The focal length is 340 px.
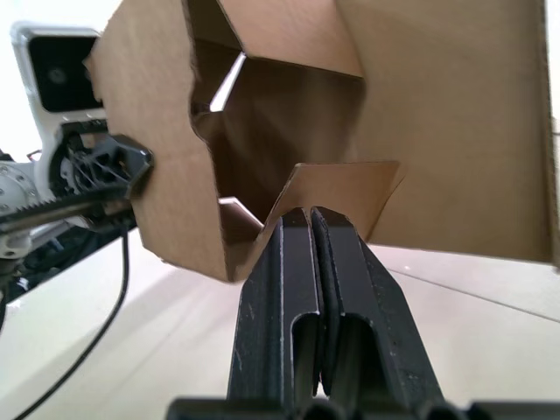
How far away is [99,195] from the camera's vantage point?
15.5 centimetres

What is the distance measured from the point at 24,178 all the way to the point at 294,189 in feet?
0.654

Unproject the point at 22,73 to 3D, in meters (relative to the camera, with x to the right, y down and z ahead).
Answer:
(-0.125, -0.065, 0.165)

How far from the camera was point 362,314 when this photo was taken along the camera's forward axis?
0.059 meters

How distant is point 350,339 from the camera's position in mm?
61

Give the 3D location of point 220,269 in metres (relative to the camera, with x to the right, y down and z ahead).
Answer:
(-0.018, 0.020, 0.108)

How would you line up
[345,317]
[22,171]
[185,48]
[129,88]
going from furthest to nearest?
[22,171]
[129,88]
[185,48]
[345,317]

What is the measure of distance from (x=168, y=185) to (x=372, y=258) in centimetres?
8.0

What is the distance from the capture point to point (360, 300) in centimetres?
6.2

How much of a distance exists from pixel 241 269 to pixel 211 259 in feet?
0.036

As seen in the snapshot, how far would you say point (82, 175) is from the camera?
168 mm

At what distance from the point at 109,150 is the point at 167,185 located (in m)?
0.044

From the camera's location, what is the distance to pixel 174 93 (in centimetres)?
10.3

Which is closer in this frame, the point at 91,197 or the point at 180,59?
the point at 180,59

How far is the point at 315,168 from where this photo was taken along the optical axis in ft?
0.317

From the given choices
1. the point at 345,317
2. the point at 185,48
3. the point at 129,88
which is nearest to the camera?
the point at 345,317

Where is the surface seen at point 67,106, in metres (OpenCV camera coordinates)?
(-0.110, -0.052, 0.177)

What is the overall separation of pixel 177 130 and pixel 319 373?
8.1cm

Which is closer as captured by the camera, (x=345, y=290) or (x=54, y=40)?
(x=345, y=290)

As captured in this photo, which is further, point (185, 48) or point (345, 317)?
point (185, 48)

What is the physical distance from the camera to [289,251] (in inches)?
2.81

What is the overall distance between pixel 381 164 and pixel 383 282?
4.9 centimetres

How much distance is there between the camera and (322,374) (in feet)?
0.219
